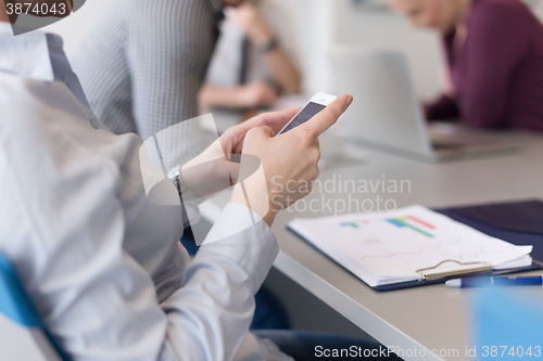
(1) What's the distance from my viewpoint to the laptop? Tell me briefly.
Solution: Depth: 140.7 cm.
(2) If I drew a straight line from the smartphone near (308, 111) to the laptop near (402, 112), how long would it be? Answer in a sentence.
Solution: The distance is about 62.5 cm.
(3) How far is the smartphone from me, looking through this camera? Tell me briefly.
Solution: 82.1 cm.
